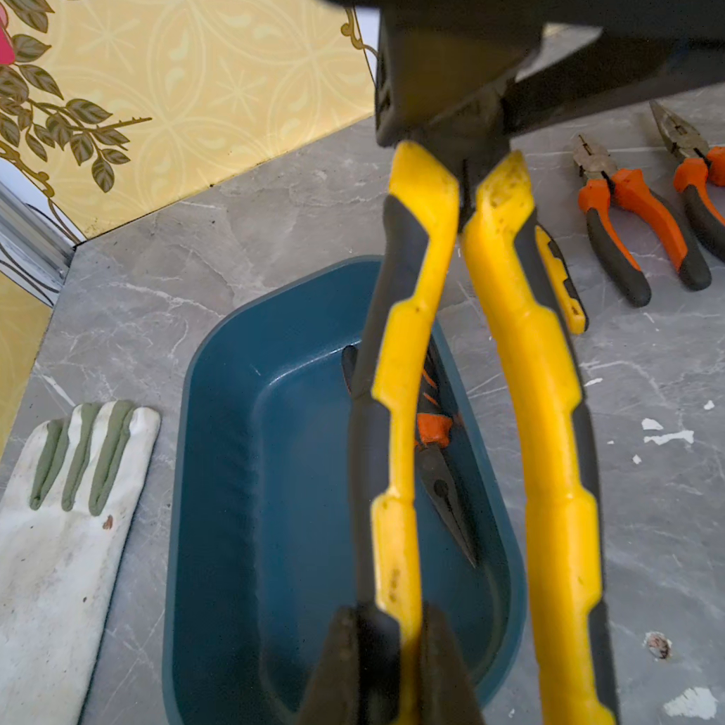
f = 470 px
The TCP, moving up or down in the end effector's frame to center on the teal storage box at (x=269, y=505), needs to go 12.8 cm down.
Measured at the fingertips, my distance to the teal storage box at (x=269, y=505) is 22.8 cm.
